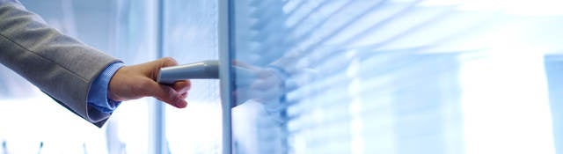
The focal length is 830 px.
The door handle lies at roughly 1.32 meters from the camera.
